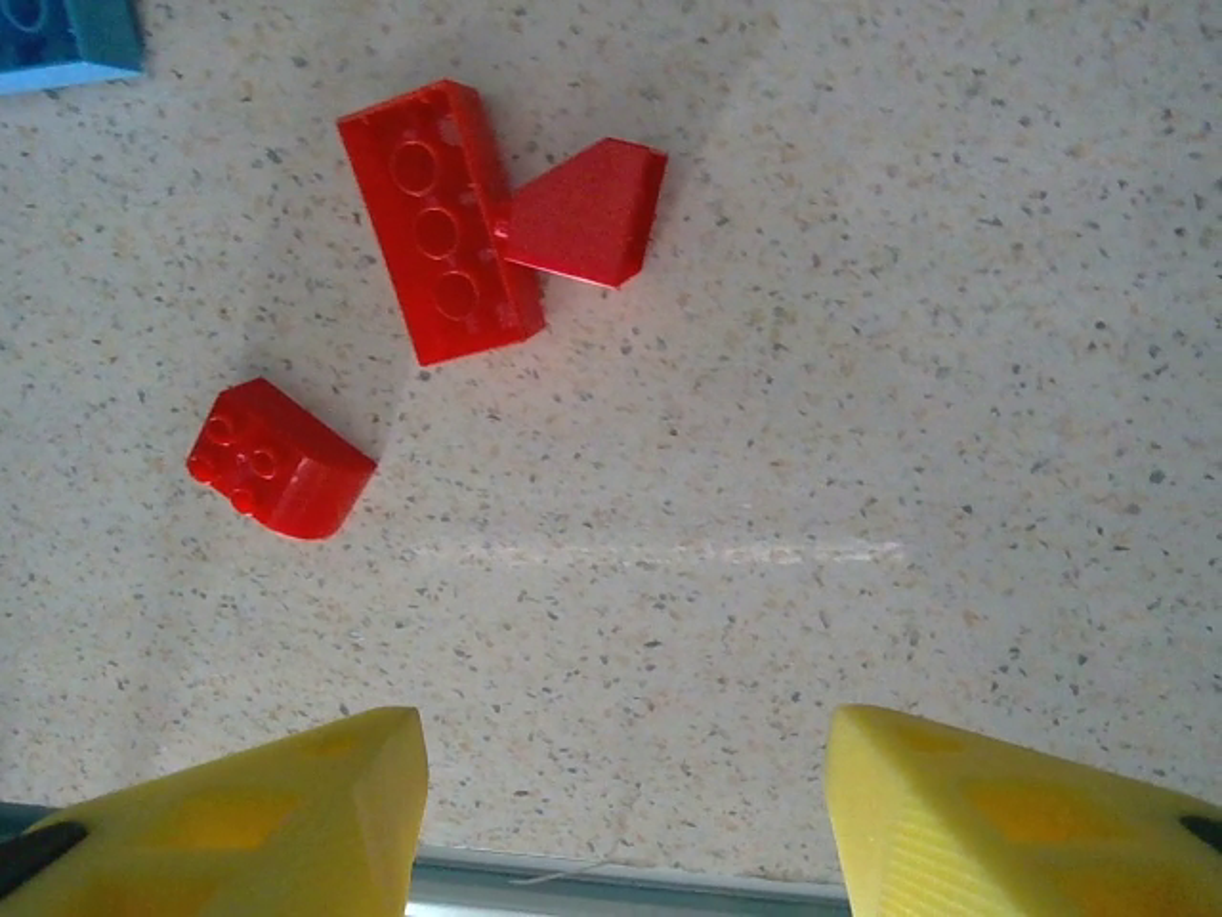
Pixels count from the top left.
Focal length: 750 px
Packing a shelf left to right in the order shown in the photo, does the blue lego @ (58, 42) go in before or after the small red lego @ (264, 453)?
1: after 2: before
2
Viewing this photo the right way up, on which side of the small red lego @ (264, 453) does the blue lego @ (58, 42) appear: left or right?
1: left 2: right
1
